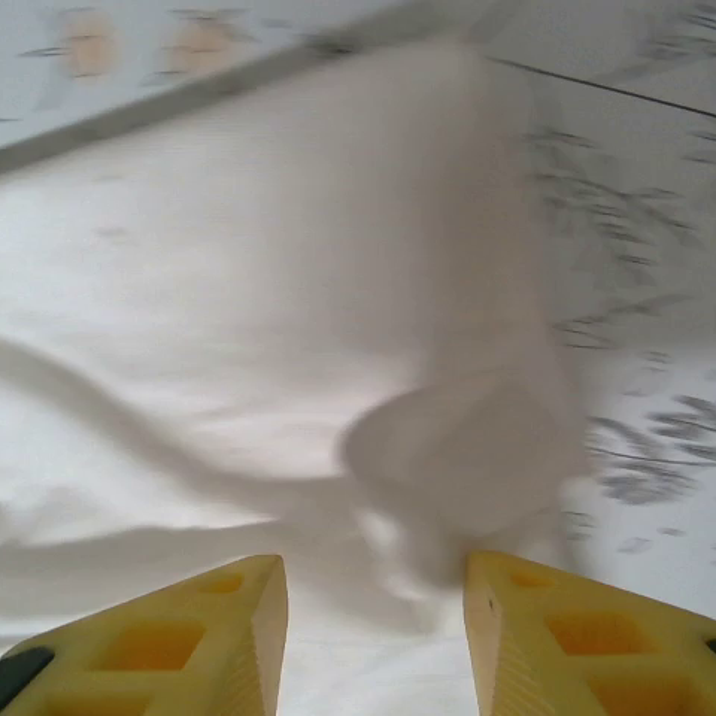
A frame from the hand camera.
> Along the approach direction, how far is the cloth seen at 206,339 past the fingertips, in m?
about 0.064 meters
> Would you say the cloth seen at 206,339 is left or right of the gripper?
left
